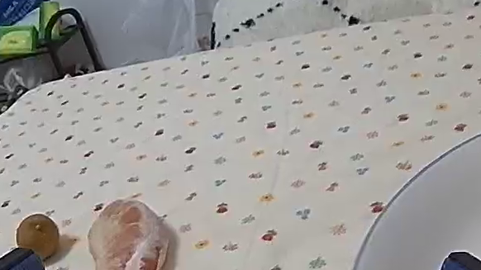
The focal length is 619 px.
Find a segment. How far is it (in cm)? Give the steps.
Pixel: (132, 261)
Edges: (92, 261), (169, 261)
Size in pixels = 169 - 92 = 77 px
Physical size ~ 4.0 cm
Depth = focal length * physical size / size in pixels = 619 * 4.0 / 77 = 32.2 cm
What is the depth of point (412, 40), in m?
0.469
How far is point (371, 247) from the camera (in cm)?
22.4
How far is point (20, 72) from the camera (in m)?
1.889
